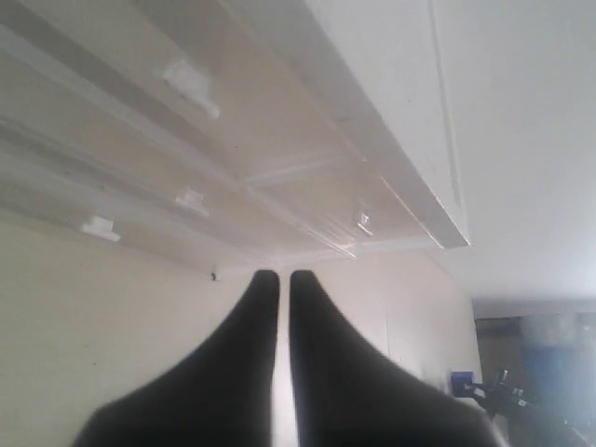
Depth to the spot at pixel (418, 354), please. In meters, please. The spot at pixel (418, 354) sits about 1.000m away.
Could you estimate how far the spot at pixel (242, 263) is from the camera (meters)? Looks like 0.415m.
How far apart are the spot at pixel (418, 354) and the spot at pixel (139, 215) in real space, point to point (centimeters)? Straight line: 85.6cm.
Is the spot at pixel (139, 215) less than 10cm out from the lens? no
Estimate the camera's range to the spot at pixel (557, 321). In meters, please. I'd estimate 2.011m.
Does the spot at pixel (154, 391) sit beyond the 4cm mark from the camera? yes
